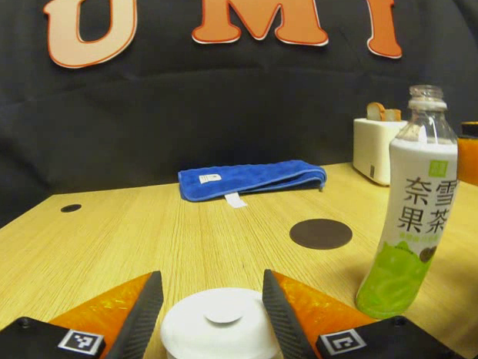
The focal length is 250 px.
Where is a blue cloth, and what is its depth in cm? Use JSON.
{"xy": [289, 173], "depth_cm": 56.1}
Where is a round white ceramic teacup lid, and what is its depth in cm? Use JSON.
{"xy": [218, 337], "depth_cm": 11.0}
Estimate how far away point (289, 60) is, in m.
0.551
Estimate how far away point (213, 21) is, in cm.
52.5
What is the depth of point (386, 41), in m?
0.487
